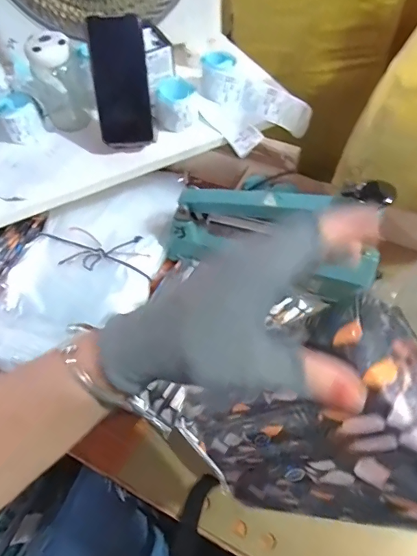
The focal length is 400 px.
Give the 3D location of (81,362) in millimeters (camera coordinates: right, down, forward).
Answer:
(-74, 49, 235)

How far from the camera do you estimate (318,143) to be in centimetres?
119.2

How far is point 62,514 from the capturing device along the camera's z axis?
1.691ft

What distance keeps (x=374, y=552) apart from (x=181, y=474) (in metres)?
0.449

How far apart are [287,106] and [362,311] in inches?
21.27

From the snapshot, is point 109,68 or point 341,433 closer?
point 341,433

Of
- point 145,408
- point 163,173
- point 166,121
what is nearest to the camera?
point 145,408

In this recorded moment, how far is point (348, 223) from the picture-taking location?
0.229m

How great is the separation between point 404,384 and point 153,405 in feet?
1.035

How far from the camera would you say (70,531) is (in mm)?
490

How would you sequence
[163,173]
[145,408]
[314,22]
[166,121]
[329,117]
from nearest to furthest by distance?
[145,408], [166,121], [163,173], [314,22], [329,117]

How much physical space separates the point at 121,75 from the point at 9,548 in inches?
31.41

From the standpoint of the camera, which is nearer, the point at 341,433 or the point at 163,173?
the point at 341,433

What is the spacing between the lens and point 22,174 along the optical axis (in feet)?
2.021

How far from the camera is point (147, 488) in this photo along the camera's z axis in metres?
0.488

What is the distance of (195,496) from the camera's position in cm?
45.9

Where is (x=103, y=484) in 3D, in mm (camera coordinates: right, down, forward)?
(-133, 261, 512)

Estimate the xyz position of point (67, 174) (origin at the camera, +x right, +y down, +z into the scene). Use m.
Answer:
(-0.213, -0.156, 0.612)

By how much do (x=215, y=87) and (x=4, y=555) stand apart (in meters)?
0.865

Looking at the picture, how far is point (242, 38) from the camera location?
105.7cm

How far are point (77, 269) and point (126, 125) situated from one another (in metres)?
0.225

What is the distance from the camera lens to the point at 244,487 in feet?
1.132
